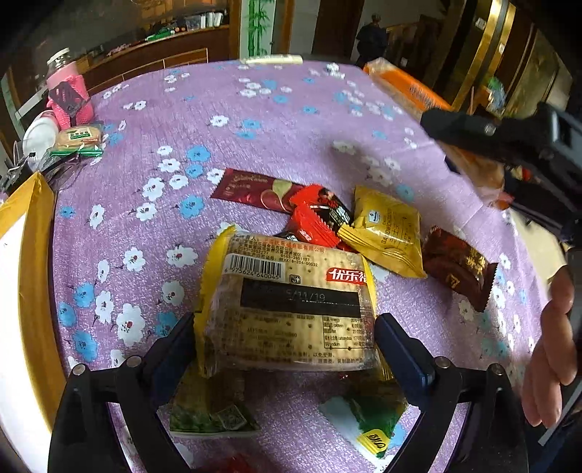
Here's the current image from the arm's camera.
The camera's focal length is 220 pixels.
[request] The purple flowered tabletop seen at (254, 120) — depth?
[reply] 23.5 cm
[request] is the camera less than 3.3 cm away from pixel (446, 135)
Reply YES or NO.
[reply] NO
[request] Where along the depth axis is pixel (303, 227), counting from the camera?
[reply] 14.9 cm
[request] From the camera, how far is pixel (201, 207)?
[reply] 16.4 cm
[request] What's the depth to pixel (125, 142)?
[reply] 20.2 cm
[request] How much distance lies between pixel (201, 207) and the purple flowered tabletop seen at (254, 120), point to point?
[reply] 14.5 cm
